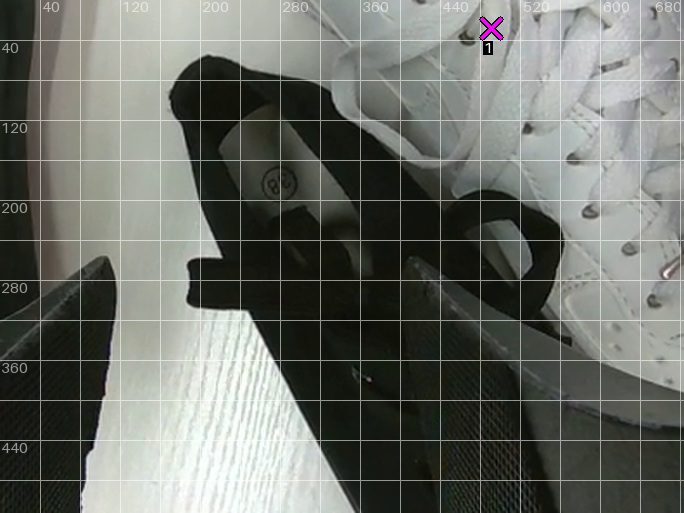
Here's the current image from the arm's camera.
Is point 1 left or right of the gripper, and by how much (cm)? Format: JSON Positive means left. {"left_cm": -5.0}
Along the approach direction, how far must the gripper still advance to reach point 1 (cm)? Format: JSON {"estimate_cm": 3.5}
